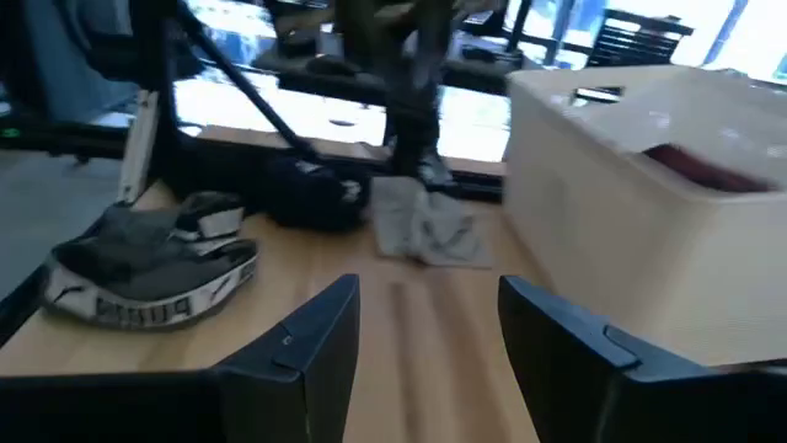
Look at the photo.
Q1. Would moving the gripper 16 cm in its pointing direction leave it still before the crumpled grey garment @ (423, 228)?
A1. yep

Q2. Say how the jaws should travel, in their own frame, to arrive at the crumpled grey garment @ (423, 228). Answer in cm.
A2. right by 1.9, down by 13.7, forward by 39.9

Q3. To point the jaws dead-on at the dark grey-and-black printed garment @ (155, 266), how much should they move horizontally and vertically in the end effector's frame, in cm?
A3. left by 21.7, down by 9.5

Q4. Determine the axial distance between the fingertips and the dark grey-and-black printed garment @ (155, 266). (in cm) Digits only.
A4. 20.2

